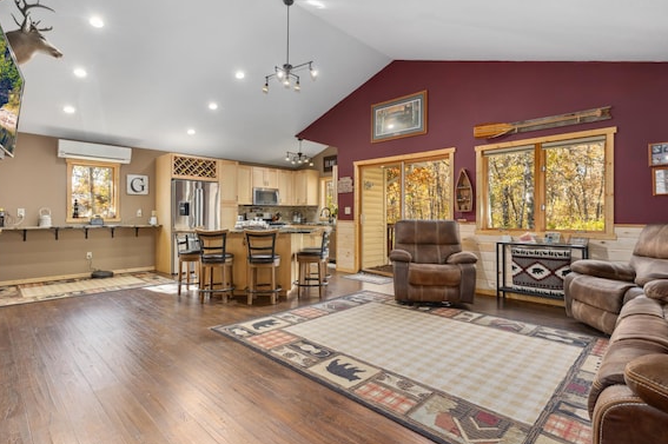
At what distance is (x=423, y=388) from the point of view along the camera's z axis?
7.63 feet

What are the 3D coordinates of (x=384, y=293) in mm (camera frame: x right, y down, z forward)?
(724, 1036, 5123)

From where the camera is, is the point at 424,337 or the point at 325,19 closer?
the point at 424,337

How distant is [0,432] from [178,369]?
96cm

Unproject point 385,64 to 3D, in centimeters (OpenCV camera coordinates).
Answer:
(93, -285, 641)

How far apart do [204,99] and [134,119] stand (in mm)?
1248

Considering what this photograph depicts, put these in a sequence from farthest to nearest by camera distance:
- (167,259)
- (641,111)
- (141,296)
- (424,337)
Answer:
1. (167,259)
2. (141,296)
3. (641,111)
4. (424,337)

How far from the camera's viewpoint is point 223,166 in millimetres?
7567

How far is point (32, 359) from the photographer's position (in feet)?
8.98

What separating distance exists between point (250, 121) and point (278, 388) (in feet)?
18.4

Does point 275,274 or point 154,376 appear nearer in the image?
point 154,376

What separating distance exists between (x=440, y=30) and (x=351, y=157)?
125 inches

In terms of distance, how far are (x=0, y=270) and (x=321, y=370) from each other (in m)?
5.93

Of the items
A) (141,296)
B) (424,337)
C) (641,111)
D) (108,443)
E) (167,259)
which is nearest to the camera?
(108,443)

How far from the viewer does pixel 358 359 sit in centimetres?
277

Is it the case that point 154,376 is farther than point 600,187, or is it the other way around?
point 600,187

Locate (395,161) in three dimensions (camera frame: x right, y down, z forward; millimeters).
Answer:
(1093, -1077, 6376)

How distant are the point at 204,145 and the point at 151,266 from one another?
106 inches

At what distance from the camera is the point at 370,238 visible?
23.5 ft

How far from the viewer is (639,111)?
406 cm

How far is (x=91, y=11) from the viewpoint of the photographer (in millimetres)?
3811

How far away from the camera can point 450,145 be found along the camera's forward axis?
5614 mm

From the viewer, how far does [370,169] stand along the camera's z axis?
23.2 ft
